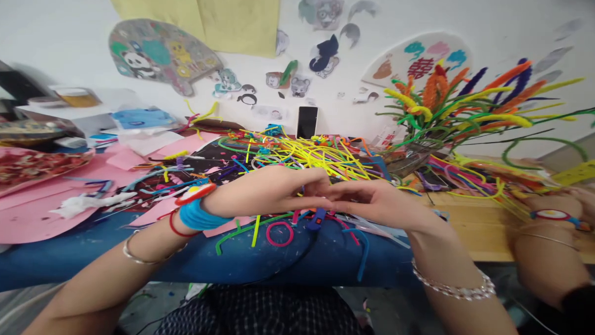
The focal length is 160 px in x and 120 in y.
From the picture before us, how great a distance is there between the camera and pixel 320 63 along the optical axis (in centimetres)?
49.1

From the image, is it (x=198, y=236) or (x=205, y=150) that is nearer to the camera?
(x=198, y=236)

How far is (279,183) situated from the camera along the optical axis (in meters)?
0.15

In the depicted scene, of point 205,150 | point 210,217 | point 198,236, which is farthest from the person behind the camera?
point 205,150

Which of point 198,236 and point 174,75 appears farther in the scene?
point 174,75

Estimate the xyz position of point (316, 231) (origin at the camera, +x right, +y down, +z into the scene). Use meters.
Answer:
(0.036, 0.162, 0.297)

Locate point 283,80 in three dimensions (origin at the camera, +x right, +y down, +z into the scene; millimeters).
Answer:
(-46, -363, 498)

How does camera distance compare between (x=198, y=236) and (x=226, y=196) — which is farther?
(x=198, y=236)

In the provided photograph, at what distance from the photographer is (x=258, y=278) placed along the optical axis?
265mm

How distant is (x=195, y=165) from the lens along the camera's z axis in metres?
0.41

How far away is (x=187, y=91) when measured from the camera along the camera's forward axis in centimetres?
53.0

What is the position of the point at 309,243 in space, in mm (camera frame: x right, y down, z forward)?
(22, 188, 289)

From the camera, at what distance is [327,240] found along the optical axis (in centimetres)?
29.8

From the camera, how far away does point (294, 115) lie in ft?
2.05

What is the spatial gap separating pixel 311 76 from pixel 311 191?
539mm

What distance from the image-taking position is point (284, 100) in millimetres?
579

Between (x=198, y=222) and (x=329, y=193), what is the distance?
147mm

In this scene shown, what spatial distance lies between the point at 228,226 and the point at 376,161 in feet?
1.62

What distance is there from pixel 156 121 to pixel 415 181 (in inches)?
33.91

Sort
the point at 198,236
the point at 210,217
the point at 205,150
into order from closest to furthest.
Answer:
the point at 210,217 → the point at 198,236 → the point at 205,150

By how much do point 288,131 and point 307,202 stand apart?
0.57 meters

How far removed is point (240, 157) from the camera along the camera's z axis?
45.9 cm

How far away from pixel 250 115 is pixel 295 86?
8.65 inches
